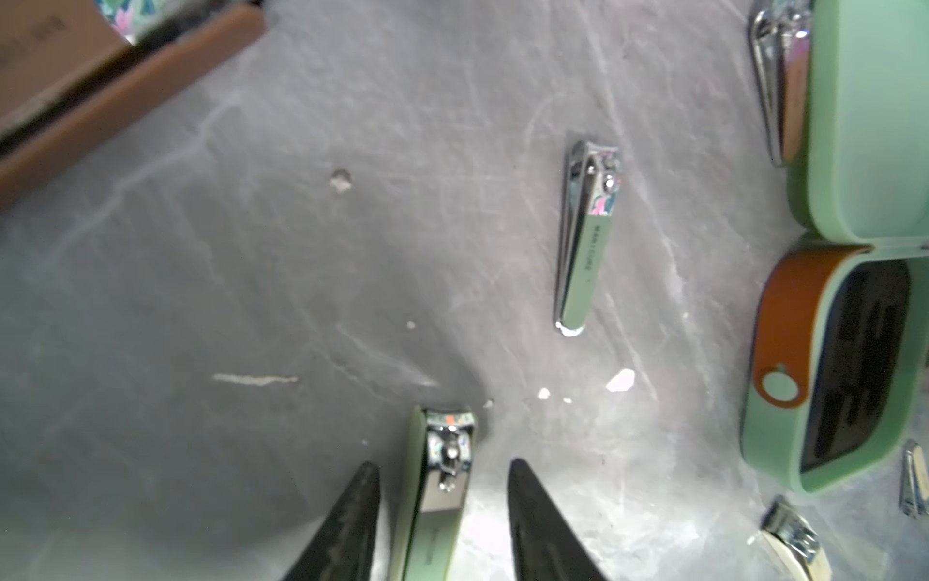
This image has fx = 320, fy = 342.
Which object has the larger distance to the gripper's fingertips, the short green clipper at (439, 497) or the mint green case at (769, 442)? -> The mint green case.
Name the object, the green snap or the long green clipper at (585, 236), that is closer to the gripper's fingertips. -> The long green clipper.
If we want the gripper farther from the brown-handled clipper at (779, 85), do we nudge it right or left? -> Left.
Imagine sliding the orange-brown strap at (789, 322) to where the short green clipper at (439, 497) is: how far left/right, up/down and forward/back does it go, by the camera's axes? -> 5.8 in to the left, 1.7 in down, 1.7 in back.
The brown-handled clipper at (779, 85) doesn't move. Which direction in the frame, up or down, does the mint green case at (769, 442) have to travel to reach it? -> Up.
